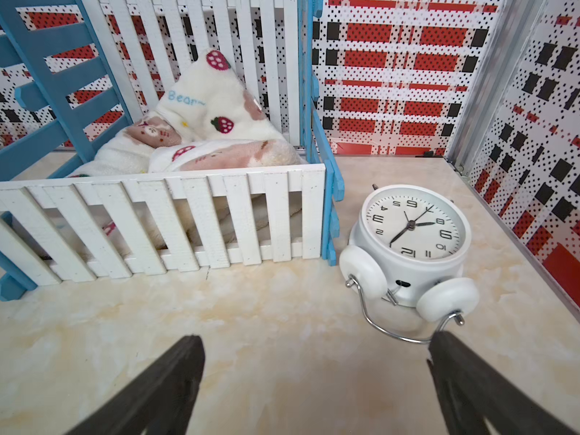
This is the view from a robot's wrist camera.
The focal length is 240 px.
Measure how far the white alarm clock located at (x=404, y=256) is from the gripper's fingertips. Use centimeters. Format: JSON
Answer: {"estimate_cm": 13.3}
